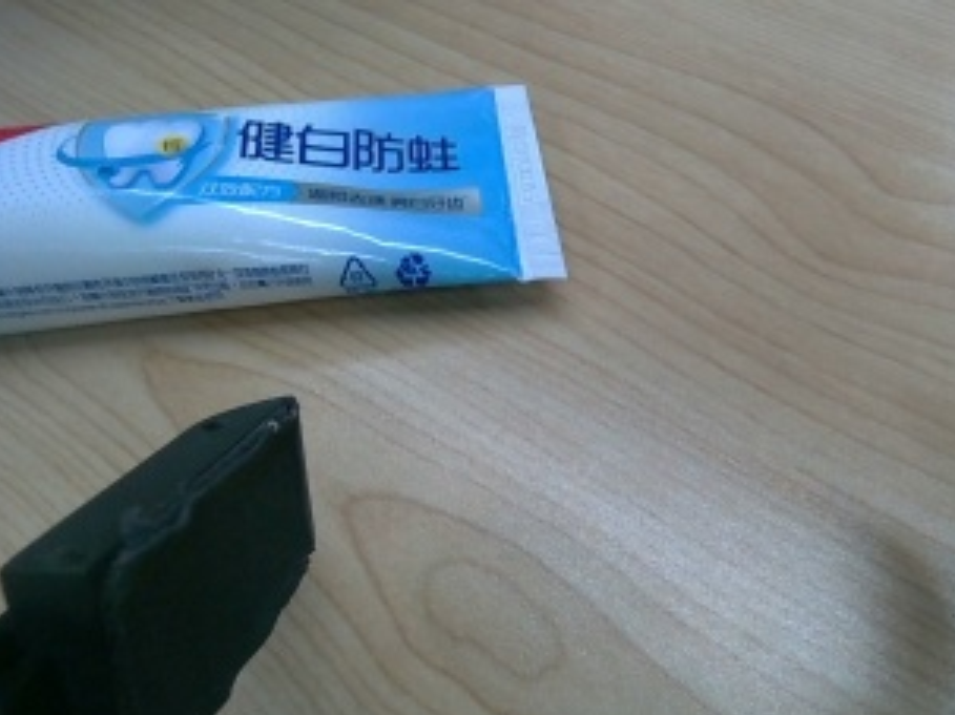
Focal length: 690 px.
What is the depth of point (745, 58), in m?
0.177
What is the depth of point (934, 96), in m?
0.167
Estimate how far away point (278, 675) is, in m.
0.105
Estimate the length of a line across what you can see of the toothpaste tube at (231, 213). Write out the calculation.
True size: about 4.0 cm
Edge pixels: (221, 111), (241, 306)
Size in pixels = sqrt((241 - 221)^2 + (306 - 111)^2) = 196 px
